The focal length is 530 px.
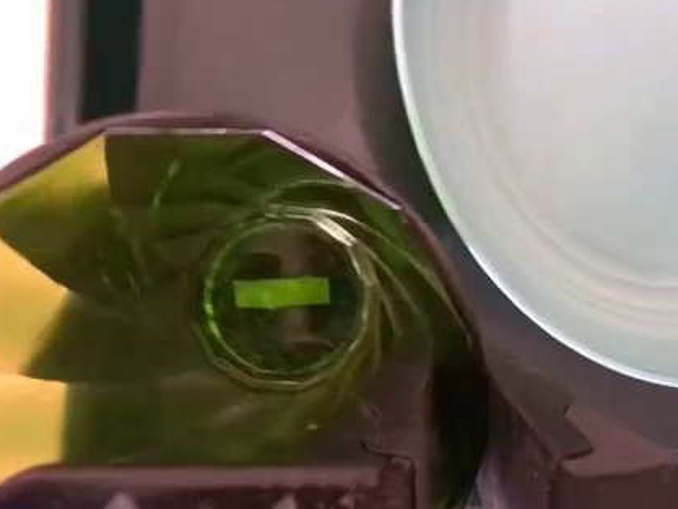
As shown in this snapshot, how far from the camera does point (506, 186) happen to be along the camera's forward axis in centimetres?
20.4

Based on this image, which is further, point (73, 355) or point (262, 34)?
point (262, 34)

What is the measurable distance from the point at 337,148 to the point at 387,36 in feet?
0.161

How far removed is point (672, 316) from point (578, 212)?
5.9 cm

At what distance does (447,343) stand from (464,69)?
0.142 m

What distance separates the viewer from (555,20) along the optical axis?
0.211m

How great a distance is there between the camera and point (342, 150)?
20.6 cm

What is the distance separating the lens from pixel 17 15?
0.218 meters

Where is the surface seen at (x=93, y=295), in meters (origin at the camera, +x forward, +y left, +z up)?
(0.122, 0.053, -0.009)

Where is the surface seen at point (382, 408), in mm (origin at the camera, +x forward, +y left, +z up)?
(70, -6, -21)

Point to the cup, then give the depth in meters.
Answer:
(184, 329), 0.129 meters

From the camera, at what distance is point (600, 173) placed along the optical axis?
215 millimetres

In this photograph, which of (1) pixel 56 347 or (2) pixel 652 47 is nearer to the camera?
(1) pixel 56 347

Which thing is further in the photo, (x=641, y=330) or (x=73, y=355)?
(x=641, y=330)

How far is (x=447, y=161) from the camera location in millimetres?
195

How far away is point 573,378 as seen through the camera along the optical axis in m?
0.208

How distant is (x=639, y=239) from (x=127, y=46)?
0.220 meters

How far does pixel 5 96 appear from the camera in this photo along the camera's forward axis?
21.8 cm
